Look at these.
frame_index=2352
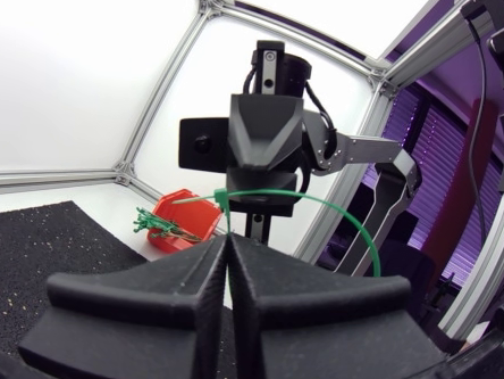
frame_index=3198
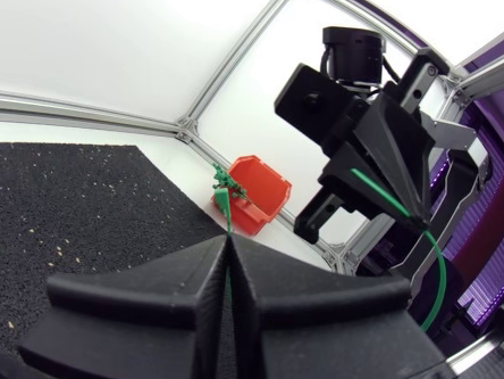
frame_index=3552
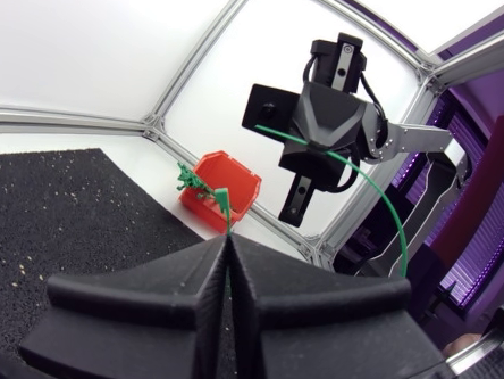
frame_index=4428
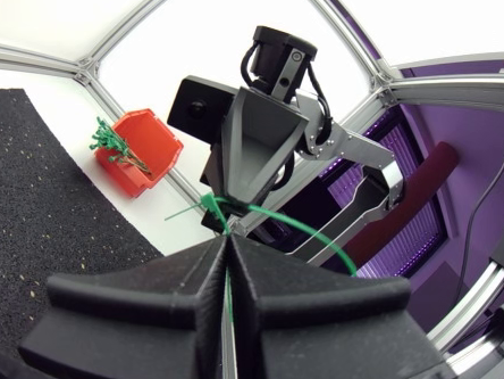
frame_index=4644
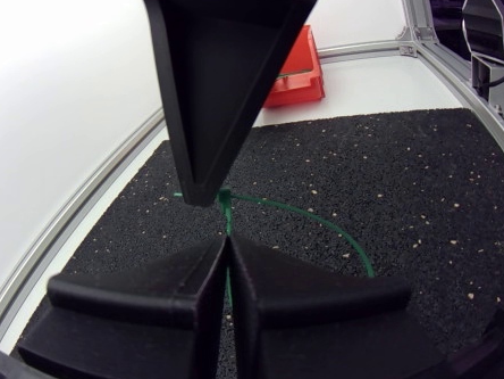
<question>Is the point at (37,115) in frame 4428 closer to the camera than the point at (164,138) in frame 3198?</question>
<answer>yep</answer>
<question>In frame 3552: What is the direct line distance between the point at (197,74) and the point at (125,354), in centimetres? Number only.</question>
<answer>89.4</answer>
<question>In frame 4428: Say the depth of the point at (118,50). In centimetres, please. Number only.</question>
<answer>64.8</answer>
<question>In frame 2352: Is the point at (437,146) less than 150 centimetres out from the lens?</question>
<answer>nope</answer>
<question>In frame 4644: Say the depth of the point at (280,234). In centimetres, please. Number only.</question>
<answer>24.7</answer>
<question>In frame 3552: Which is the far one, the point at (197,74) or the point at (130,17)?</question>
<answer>point at (197,74)</answer>
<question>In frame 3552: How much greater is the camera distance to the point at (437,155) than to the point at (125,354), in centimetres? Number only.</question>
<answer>34.5</answer>
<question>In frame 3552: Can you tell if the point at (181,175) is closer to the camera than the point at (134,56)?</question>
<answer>yep</answer>
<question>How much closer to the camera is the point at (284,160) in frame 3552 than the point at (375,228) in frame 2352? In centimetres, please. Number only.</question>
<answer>25.6</answer>
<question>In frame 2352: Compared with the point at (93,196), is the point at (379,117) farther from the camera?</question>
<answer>yep</answer>
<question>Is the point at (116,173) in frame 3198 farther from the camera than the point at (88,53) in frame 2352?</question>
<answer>nope</answer>
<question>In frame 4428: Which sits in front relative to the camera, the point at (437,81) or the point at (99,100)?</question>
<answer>point at (437,81)</answer>
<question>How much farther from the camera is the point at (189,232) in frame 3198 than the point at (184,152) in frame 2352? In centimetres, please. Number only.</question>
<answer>20.0</answer>
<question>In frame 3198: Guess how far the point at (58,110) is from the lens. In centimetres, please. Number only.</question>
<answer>36.0</answer>
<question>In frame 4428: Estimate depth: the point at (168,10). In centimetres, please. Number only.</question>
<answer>62.9</answer>
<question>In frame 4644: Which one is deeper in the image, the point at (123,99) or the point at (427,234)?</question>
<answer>point at (123,99)</answer>
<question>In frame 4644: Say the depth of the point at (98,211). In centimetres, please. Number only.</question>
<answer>41.4</answer>
